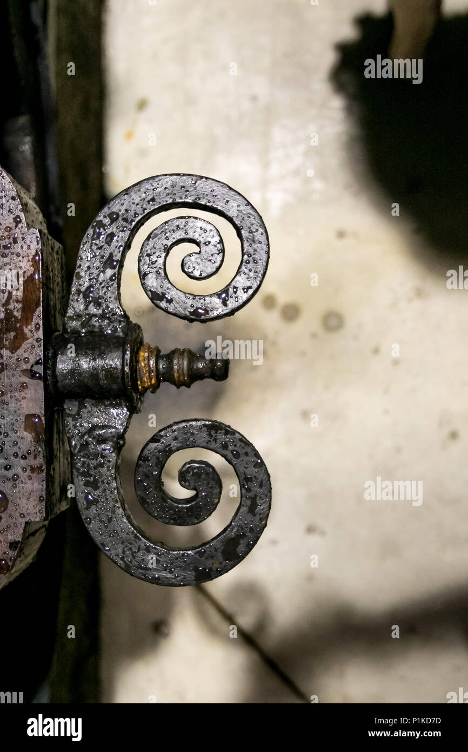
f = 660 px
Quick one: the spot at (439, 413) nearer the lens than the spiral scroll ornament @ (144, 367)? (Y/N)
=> N.
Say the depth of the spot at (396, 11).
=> That's 348 millimetres.
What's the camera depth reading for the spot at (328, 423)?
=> 365 millimetres, roughly.
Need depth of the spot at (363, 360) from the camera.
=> It's about 362 millimetres away.
